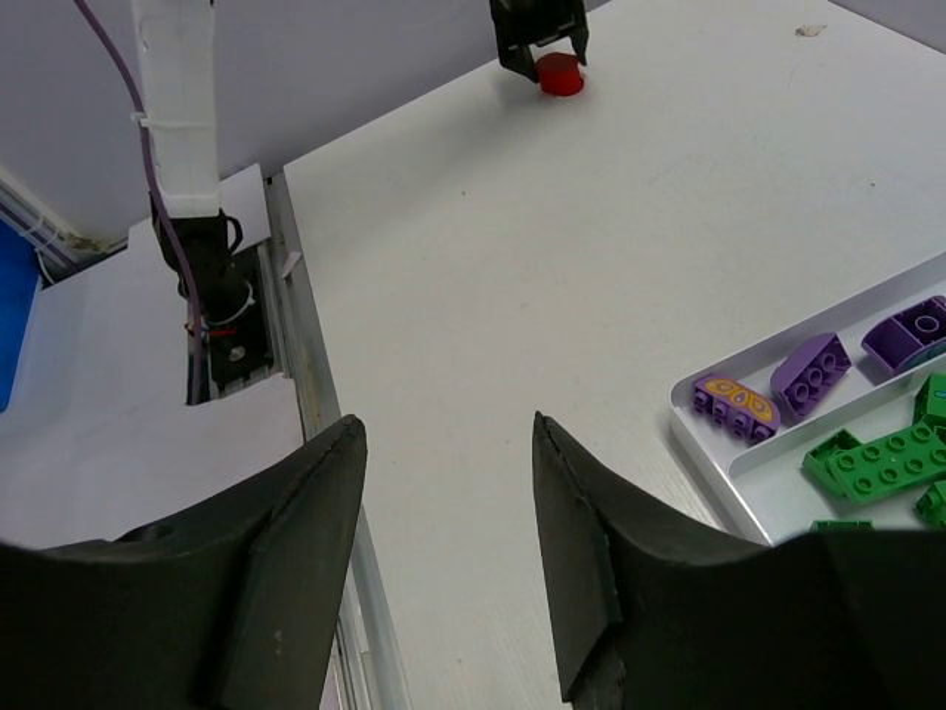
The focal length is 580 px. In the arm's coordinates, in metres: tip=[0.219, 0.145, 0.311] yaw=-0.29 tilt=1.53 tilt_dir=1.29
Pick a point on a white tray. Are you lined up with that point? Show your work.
White tray: pixel (770, 499)
Where the gripper would land if it went straight down: (585, 650)
Gap right in the picture: about 0.136 m
Gap up in the picture: about 0.086 m
Picture right, in the arm's axes = (cos(yaw), sin(yaw)) = (cos(-0.29), sin(-0.29)) = (0.958, -0.286)
Picture up, in the arm's axes = (-sin(yaw), cos(yaw)) = (0.286, 0.958)
Move = gap right * picture right + gap up * picture up = 0.136 * (0.958, -0.286) + 0.086 * (0.286, 0.958) = (0.155, 0.043) m
New position = tip + move = (0.219, 0.145) + (0.155, 0.043) = (0.374, 0.188) m
Distance to move = sqrt(0.155^2 + 0.043^2) = 0.161 m
Lined up (within 0.02 m)? 0.161 >= 0.02, so no
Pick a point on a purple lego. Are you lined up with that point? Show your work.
Purple lego: pixel (819, 361)
Where the gripper would land if it went straight down: (585, 650)
Gap right in the picture: about 0.190 m
Gap up in the picture: about 0.172 m
Picture right, in the arm's axes = (cos(yaw), sin(yaw)) = (cos(-0.29), sin(-0.29)) = (0.958, -0.286)
Picture up, in the arm's axes = (-sin(yaw), cos(yaw)) = (0.286, 0.958)
Move = gap right * picture right + gap up * picture up = 0.190 * (0.958, -0.286) + 0.172 * (0.286, 0.958) = (0.231, 0.110) m
New position = tip + move = (0.219, 0.145) + (0.231, 0.110) = (0.450, 0.255) m
Distance to move = sqrt(0.231^2 + 0.110^2) = 0.256 m
Lined up (within 0.02 m)? 0.256 >= 0.02, so no
